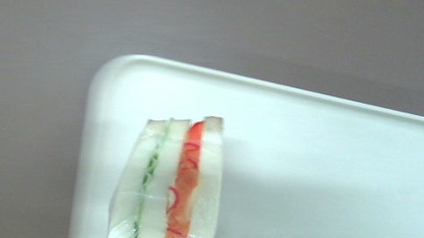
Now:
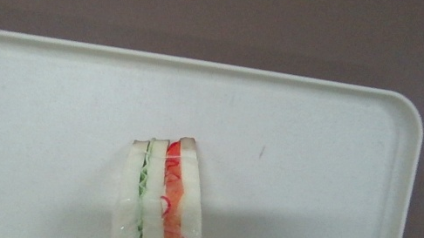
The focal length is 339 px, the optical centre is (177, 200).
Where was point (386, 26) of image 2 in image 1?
out of view
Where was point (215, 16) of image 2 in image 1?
[384, 60]
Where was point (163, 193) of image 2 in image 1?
moved
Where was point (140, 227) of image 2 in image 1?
moved
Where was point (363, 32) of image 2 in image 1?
out of view
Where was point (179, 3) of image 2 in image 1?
[352, 46]
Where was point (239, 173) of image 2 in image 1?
[379, 205]
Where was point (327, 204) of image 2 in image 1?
out of view
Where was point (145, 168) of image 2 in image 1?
moved
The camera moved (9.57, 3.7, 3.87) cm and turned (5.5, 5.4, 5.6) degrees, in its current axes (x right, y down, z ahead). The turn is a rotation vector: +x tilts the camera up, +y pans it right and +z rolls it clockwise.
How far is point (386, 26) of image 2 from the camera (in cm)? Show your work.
Same point in image 1: out of view, so can't triangulate
Depth ≈ 25.3 cm
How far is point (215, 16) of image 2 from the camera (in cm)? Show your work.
Same point in image 1: (384, 60)
Lens distortion: small
Without the rotation = (384, 60) rotated by (-5.5, -5.4, -5.6) degrees = (325, 86)
Parallax in x = 325 - 215 = 110 px
Pixels from centre = 325 - 177 = 148 px
Depth = (focal length · move right - pixels from centre · move ahead) / parallax = (339 · 9.57 - 148 · 3.87) / 110 = (3244.23 - 572.76) / 110 = 2671.47 / 110 = 24.3 cm
